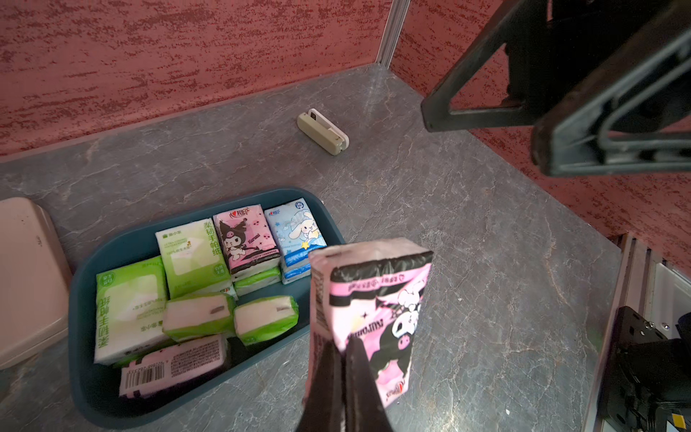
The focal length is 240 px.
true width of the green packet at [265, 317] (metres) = 0.036
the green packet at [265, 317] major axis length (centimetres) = 5.5
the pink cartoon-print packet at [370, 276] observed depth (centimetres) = 8.7
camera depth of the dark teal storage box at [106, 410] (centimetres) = 17.7
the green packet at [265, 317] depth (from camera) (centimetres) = 21.6
